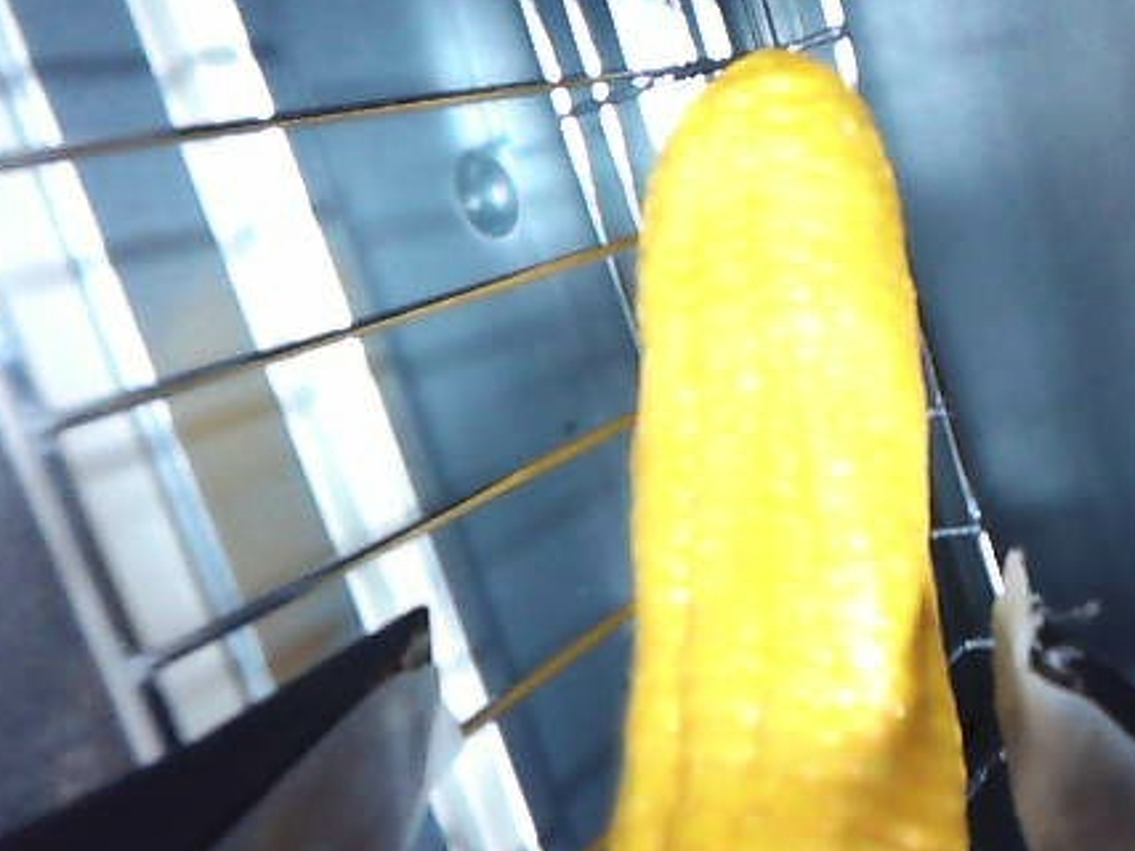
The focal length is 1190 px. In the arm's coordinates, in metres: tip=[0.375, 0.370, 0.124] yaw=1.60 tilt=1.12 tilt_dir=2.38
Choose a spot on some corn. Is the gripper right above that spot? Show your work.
Corn: at (788, 573)
Where the gripper would land: (706, 641)
Gap right in the image ≈ 0.005 m
Gap up in the image ≈ 0.008 m
Image right, in the arm's axes = (cos(yaw), sin(yaw)) = (cos(1.60), sin(1.60)) = (-0.029, 1.000)
Image up, in the arm's axes = (-sin(yaw), cos(yaw)) = (-1.000, -0.029)
Move = gap right × image right + gap up × image up = 0.005 × (-0.029, 1.000) + 0.008 × (-1.000, -0.029) = (-0.008, 0.005) m
Goal = tip + move = (0.375, 0.370) + (-0.008, 0.005) = (0.367, 0.375) m
Distance to move = √((-0.008)² + 0.005²) = 0.009 m
Lined up (within 0.02 m)? 0.009 < 0.02, so yes
